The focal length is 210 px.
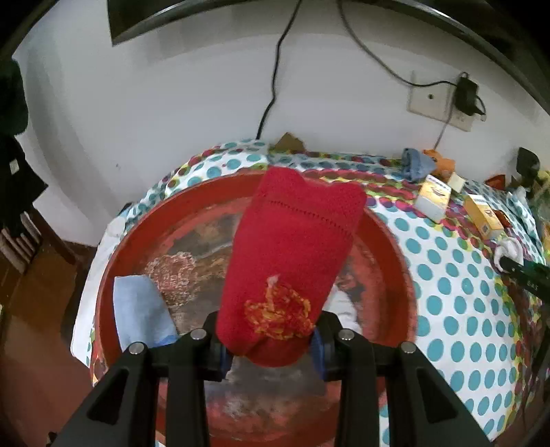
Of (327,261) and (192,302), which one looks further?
(192,302)

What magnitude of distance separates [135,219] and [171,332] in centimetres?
47.7

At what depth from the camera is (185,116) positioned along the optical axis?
1.217ft

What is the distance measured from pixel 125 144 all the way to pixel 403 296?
2.160ft

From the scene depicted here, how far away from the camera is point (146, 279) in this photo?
0.610ft

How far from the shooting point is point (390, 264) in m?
0.194

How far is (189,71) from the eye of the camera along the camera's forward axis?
0.291 m

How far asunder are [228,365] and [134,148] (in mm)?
582

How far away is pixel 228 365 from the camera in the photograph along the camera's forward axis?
0.072m

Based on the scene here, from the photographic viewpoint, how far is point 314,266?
0.078 m

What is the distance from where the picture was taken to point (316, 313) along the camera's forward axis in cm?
8.1

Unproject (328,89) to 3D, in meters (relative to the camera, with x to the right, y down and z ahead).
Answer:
(0.101, -0.261, 0.298)

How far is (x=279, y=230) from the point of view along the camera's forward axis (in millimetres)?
82

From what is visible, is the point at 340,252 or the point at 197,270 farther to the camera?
the point at 197,270

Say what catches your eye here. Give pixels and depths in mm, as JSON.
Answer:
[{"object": "red sock", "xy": [292, 254], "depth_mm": 78}, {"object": "round red tray", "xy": [398, 261], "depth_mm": 178}, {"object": "light blue sock", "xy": [141, 309], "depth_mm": 164}, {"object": "white sock", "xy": [342, 304], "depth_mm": 155}]

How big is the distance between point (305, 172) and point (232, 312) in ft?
1.025

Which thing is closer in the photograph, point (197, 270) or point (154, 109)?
point (197, 270)

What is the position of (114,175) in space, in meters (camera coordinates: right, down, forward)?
(-0.502, -0.197, 0.520)
